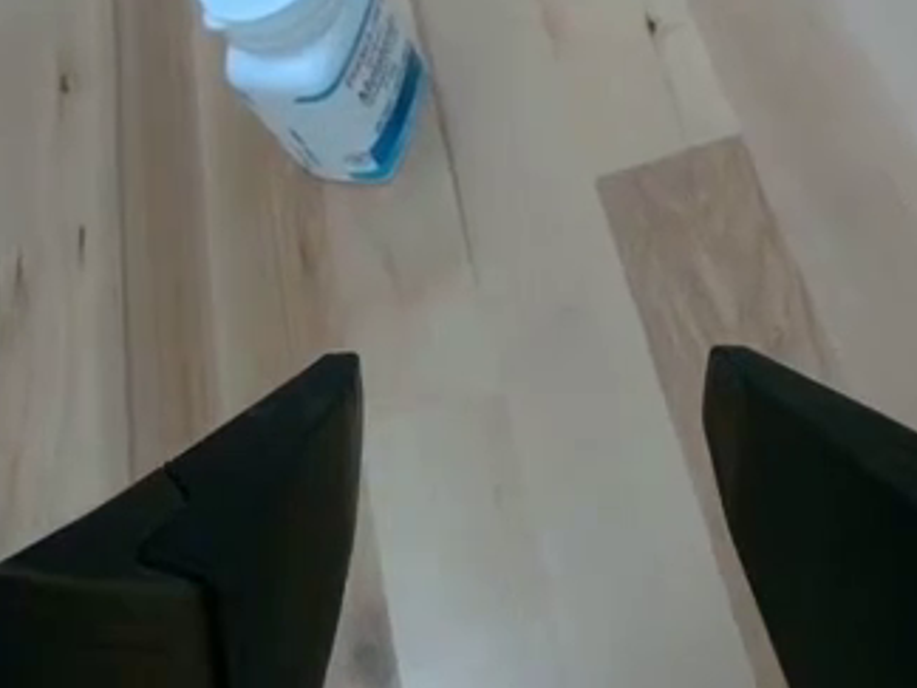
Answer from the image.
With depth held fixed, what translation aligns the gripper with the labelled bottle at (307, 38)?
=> Left: 0.049 m and up: 0.020 m
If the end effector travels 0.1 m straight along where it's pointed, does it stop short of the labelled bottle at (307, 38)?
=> Yes
